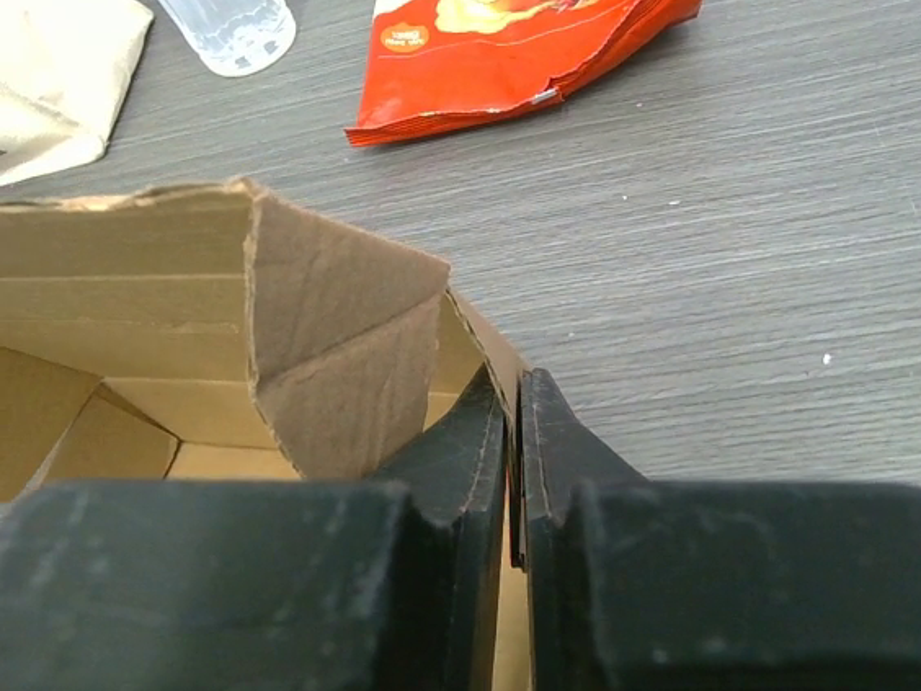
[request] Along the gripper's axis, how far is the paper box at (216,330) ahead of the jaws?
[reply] about 0.9 cm
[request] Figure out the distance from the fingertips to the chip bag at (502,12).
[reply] about 26.2 cm
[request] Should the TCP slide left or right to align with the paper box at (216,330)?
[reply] left
